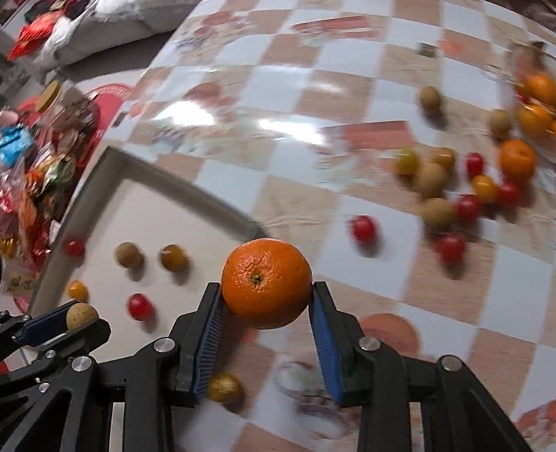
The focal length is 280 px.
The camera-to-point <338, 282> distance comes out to 19.5 centimetres.
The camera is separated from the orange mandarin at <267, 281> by 10.5 centimetres.
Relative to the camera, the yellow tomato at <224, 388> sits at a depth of 17.5 centimetres.
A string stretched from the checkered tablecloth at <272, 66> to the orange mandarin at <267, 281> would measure 25.7 centimetres.
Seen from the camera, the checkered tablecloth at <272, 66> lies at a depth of 27.4 centimetres.
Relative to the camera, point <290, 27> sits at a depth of 29.0 centimetres.
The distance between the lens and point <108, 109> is 67.4 centimetres.
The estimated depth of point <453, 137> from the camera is 20.0 centimetres.
